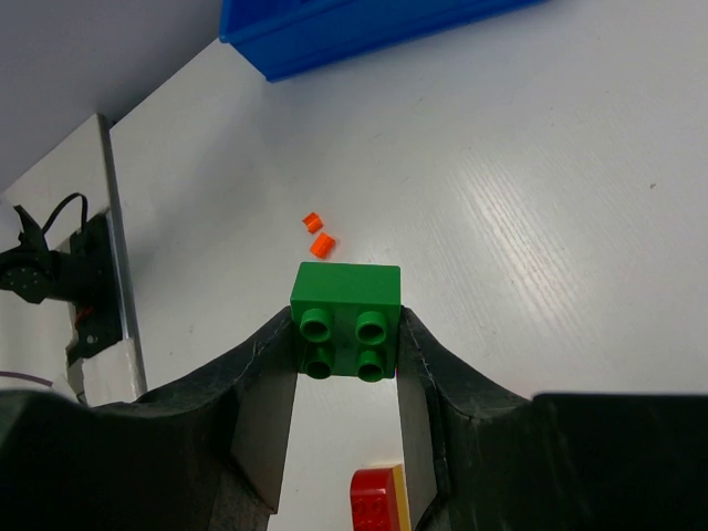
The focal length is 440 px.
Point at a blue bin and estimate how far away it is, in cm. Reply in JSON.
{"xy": [289, 38], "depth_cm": 46.9}
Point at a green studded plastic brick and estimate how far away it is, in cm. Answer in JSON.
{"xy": [345, 304], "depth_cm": 12.2}
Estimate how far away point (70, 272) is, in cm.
54.0
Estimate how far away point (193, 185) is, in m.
0.566
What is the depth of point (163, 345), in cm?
52.0
